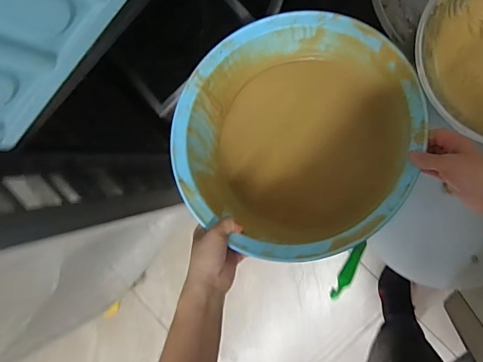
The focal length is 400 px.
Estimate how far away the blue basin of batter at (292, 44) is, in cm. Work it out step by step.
Opposite edges: (170, 133), (428, 133)
True size ≈ 41.0 cm
Size in pixels = 428 - 170 = 258 px
Distance = focal length * true size / size in pixels = 400 * 41.0 / 258 = 63.6 cm
